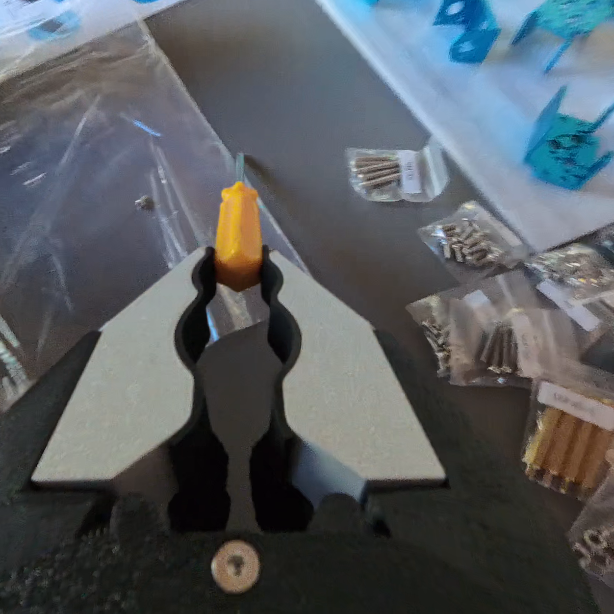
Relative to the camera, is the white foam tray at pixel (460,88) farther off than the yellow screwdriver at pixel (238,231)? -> yes
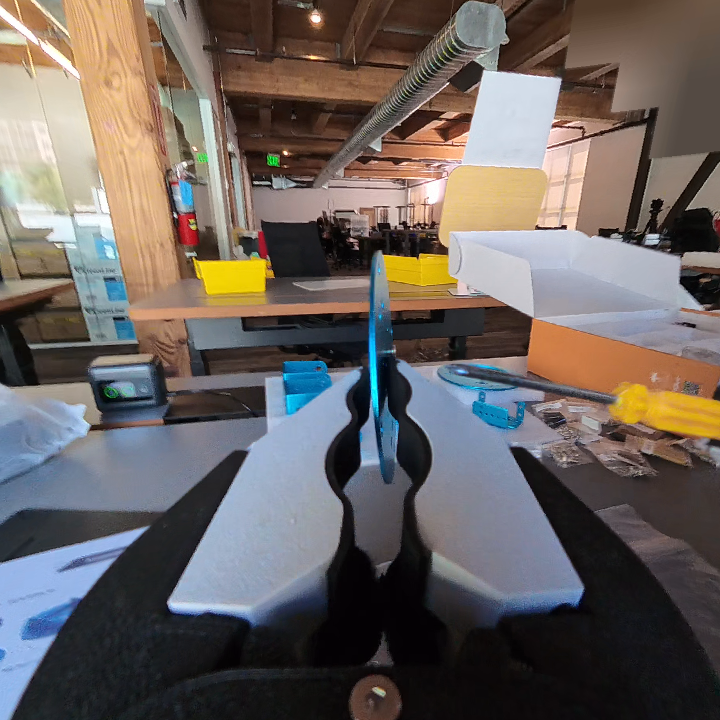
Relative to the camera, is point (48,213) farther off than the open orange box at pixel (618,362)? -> yes
